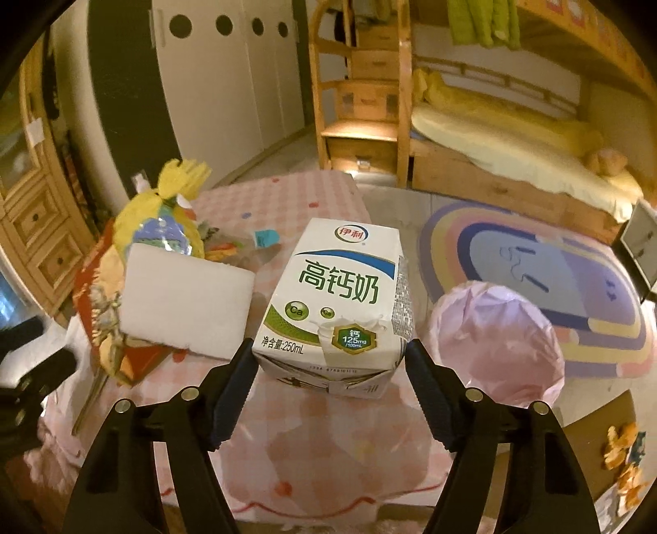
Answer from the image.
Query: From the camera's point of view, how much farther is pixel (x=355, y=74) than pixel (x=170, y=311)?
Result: 122.8 cm
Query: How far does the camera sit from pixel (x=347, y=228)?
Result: 16.1 cm
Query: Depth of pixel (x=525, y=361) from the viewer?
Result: 36.5 cm
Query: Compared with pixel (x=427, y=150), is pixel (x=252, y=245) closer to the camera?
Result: Yes
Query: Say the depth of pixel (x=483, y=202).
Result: 110.1 cm
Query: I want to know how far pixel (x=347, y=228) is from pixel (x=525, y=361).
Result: 46.0 cm
